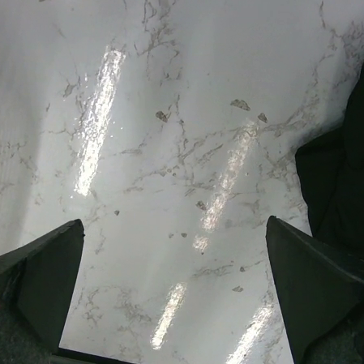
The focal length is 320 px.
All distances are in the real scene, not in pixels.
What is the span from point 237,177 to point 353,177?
0.089 meters

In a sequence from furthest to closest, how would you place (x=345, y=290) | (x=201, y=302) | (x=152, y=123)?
(x=201, y=302) → (x=152, y=123) → (x=345, y=290)

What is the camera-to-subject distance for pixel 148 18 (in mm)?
221

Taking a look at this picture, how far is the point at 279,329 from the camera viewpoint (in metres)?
0.346

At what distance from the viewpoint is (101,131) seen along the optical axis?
9.89 inches

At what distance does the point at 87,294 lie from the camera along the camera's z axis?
0.316 m

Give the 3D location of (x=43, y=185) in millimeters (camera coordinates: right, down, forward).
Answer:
(-118, 3, 267)

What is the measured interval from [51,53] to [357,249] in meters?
0.289

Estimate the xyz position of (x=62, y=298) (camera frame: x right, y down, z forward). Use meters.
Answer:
(-0.046, 0.045, 0.121)

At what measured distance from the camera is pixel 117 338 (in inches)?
13.47

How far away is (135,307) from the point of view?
325 mm

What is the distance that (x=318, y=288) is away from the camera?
95 millimetres

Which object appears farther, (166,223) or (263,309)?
(263,309)

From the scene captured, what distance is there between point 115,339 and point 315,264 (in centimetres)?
30.8

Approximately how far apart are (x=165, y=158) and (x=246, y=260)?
12.9 centimetres

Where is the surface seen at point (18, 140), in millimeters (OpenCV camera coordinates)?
(-131, -33, 251)

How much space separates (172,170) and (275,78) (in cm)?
10.7

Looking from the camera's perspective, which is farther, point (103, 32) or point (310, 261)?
point (103, 32)

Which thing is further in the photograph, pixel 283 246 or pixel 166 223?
pixel 166 223

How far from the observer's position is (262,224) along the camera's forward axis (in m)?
0.291

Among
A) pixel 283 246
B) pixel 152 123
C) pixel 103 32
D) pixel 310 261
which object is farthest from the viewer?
pixel 152 123

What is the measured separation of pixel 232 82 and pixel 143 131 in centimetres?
7.8

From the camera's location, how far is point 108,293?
0.317 m
